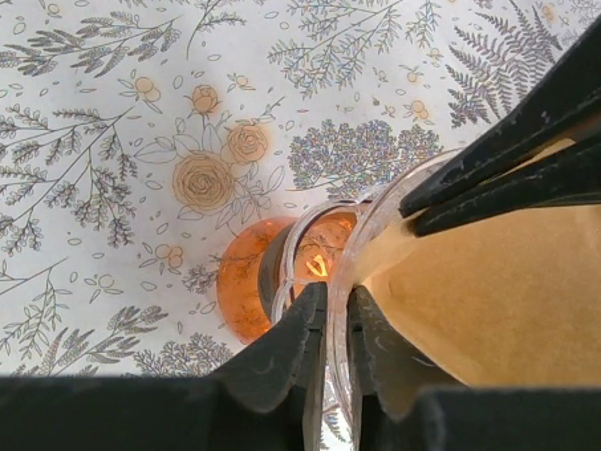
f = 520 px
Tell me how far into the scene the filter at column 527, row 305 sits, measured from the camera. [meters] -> It's roughly 0.151 m from the lens.
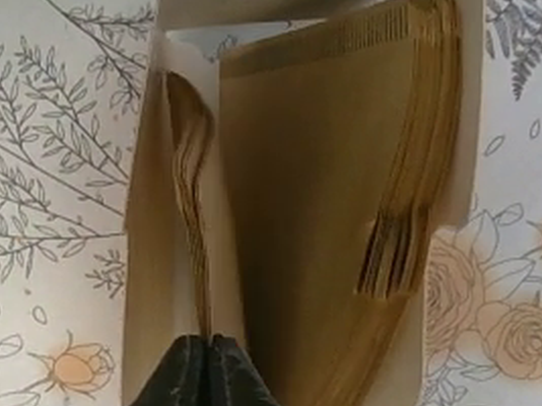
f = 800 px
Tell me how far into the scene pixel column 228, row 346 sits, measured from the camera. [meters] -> It's roughly 0.136 m from the lens.
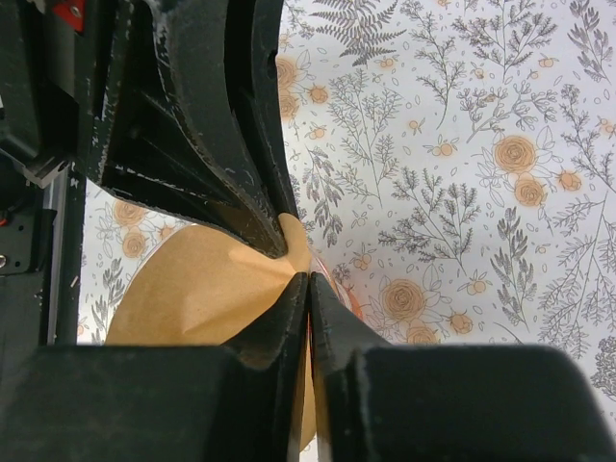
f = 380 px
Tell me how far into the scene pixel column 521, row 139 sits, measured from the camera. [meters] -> It's roughly 0.372 m from the lens.
